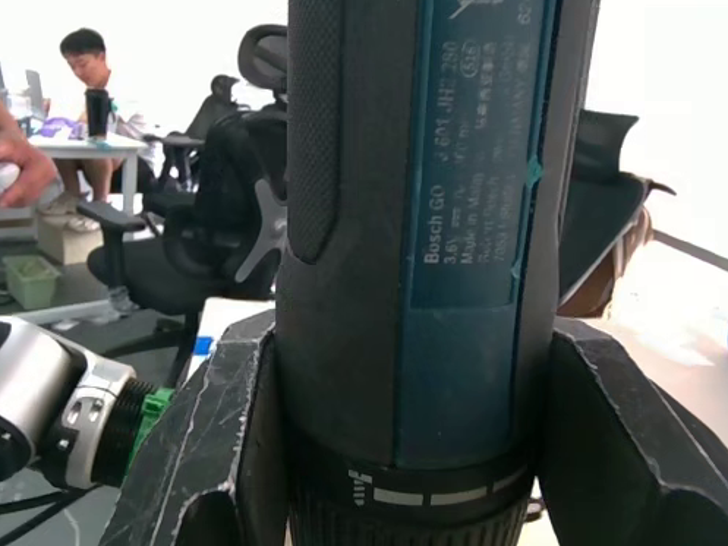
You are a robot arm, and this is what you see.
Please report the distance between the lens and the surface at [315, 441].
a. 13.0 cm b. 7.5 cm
b

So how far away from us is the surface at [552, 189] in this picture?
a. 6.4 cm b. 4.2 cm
a

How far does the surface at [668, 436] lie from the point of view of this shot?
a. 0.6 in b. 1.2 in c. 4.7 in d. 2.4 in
d

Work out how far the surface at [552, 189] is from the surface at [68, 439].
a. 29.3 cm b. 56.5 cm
a

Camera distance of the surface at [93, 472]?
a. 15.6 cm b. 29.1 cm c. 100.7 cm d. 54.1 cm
b

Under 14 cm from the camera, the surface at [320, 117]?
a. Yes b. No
a

